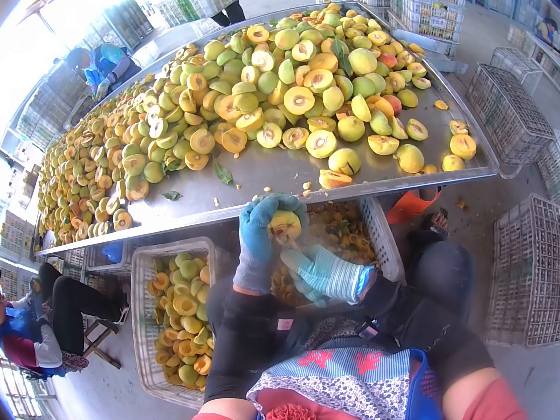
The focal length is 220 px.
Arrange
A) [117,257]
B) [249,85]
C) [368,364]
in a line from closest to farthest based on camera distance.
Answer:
[368,364], [249,85], [117,257]

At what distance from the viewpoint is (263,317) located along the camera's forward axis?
1.059 ft

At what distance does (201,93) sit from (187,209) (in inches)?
12.37

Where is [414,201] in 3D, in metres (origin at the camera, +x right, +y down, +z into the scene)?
(0.367, -0.027, 0.533)

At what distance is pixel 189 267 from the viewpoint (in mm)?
639

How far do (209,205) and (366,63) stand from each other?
0.487 m

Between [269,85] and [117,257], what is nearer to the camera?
[269,85]

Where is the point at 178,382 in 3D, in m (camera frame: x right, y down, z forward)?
(-0.377, 0.608, 0.561)

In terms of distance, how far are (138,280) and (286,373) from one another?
648mm

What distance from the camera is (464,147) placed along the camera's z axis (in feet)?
1.091

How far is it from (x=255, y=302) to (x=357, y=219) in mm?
495

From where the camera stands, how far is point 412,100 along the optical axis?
1.450 ft

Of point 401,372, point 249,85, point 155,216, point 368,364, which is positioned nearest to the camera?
point 401,372

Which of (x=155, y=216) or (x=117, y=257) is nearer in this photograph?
(x=155, y=216)

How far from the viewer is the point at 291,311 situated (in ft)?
1.140

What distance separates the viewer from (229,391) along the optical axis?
0.237 m

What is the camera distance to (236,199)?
0.468m

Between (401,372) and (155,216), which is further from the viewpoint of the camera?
(155,216)

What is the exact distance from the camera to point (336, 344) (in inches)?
13.46

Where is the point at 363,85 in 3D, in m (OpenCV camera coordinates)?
(0.182, -0.279, 0.418)

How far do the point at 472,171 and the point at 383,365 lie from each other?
372 mm

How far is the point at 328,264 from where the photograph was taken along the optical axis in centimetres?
29.5

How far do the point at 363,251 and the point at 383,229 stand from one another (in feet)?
0.495
